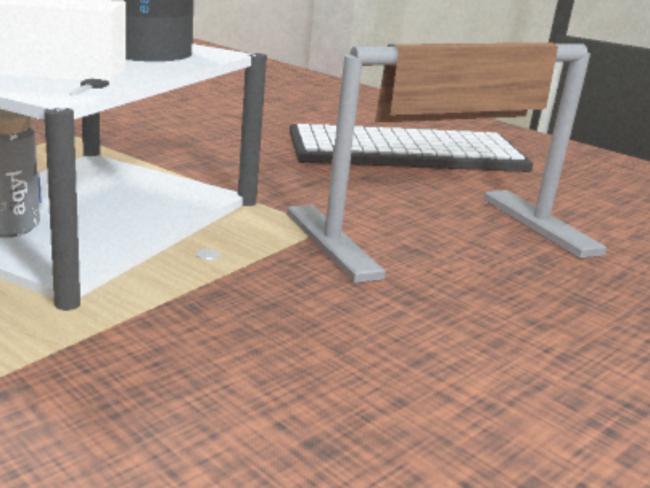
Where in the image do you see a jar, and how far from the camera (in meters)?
(0, 171), 0.663 meters

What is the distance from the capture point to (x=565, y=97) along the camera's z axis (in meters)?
0.816

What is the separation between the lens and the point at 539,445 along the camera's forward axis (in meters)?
0.523

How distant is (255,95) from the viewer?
802 mm

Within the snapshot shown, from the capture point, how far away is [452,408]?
550 mm

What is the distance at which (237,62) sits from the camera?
0.765 m

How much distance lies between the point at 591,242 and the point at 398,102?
25.1 centimetres

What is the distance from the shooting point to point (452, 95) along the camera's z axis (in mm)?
747

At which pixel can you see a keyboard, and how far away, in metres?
(412, 148), 1.045 metres

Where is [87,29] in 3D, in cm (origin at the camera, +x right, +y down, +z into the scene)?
(-19.3, -17.5, 62.6)

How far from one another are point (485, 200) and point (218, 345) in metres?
0.452

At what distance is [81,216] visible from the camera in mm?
757

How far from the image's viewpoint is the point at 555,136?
0.832 meters

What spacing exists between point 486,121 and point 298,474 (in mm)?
911

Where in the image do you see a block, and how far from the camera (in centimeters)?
(31,36), 62.6 centimeters

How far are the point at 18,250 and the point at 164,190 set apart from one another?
0.674ft

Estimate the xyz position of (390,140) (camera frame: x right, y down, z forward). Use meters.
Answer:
(0.084, -0.137, 1.070)
